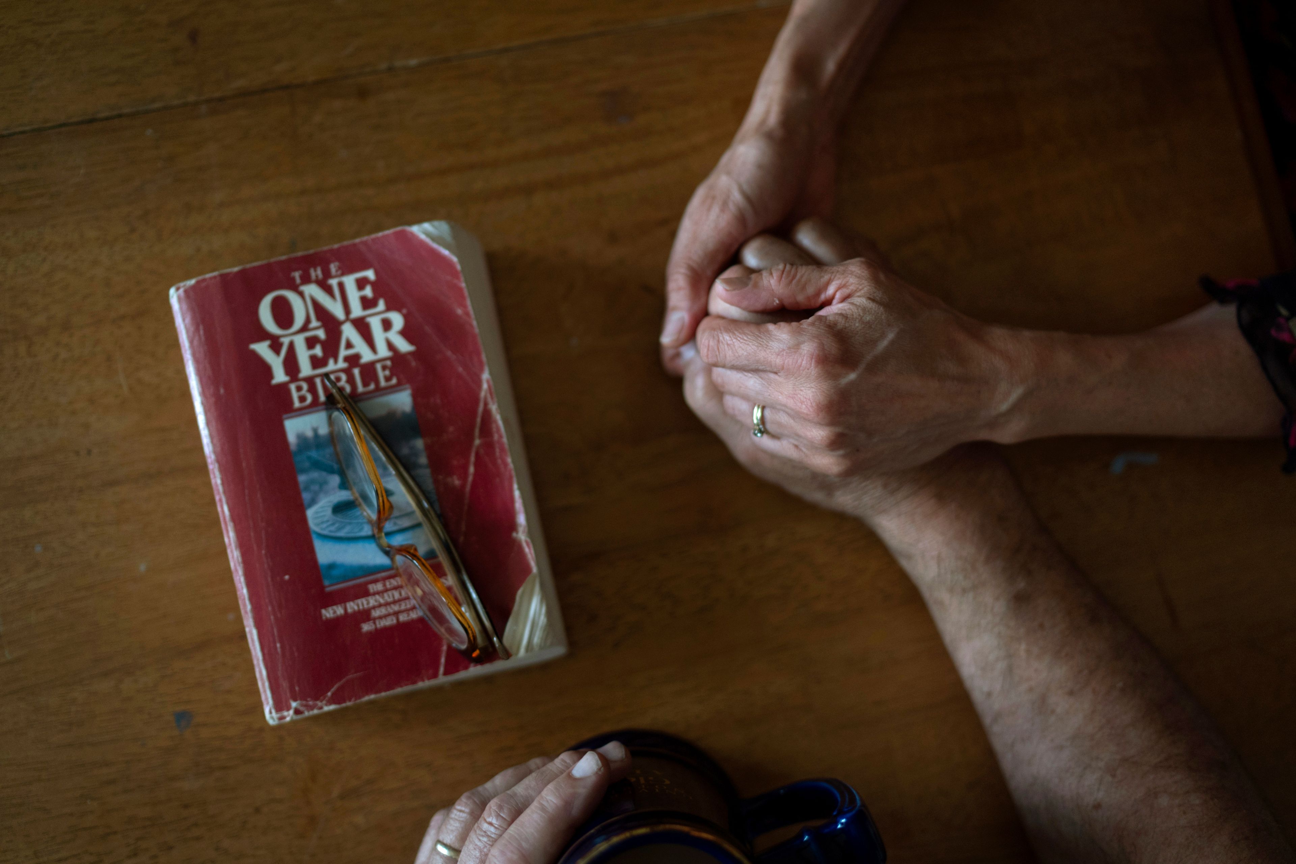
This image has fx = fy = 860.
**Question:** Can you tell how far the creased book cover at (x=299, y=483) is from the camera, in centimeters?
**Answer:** It's 38.5 cm away.

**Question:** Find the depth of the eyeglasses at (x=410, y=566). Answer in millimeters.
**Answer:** It's roughly 375 mm from the lens.

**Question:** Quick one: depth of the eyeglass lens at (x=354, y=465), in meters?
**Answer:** It's roughly 0.381 m from the lens.

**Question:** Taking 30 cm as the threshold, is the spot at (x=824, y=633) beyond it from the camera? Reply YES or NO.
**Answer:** YES

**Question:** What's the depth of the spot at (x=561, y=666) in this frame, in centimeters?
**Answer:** It's 42.2 cm away.

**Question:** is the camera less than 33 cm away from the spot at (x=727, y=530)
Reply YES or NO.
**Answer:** NO

